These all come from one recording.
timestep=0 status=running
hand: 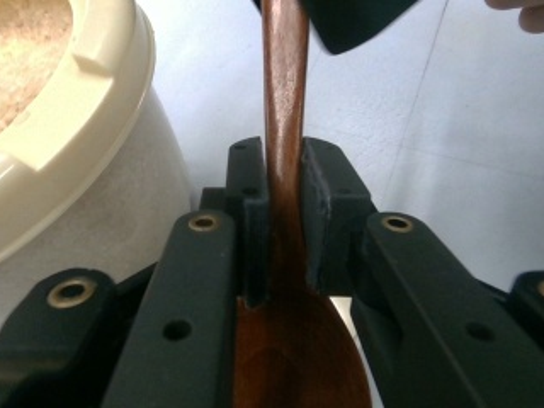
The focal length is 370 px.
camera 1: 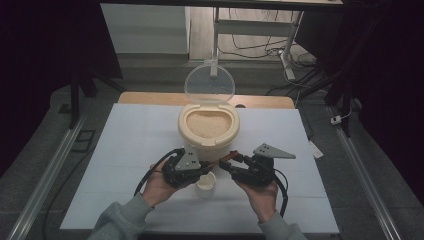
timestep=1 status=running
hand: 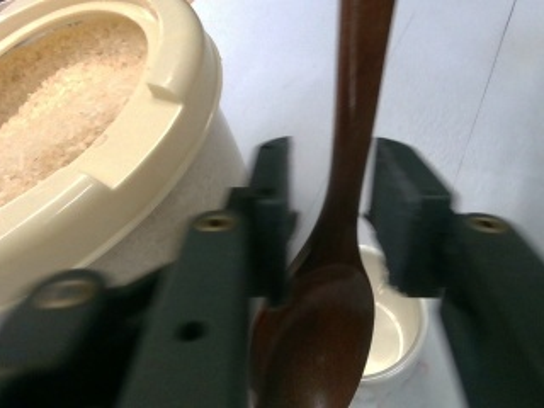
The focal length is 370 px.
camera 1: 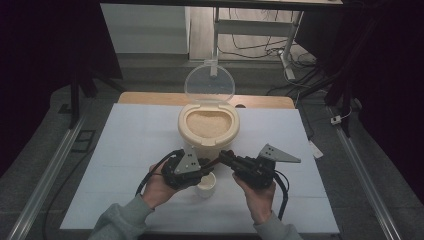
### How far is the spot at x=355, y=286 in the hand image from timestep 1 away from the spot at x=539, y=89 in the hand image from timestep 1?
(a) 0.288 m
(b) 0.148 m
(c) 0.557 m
a

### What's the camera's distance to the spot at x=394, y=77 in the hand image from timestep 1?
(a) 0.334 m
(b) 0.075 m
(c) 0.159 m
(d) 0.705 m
a

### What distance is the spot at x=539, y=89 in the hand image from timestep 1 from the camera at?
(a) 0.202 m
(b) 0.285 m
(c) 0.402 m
b

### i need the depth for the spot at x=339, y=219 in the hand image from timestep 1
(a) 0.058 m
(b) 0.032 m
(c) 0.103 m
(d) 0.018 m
c

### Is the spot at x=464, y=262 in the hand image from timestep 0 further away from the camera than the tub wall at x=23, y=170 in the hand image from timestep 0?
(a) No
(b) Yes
b

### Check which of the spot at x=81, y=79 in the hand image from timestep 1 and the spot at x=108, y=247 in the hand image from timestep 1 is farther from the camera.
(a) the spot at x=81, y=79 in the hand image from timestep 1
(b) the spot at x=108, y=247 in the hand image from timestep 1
a

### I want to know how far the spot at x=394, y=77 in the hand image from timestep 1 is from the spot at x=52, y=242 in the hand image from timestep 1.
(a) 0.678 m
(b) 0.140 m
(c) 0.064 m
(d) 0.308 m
d

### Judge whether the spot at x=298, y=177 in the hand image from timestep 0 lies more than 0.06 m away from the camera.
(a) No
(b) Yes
b

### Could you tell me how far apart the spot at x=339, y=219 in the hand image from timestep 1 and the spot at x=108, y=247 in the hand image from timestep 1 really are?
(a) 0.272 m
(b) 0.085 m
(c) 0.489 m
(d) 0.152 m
b

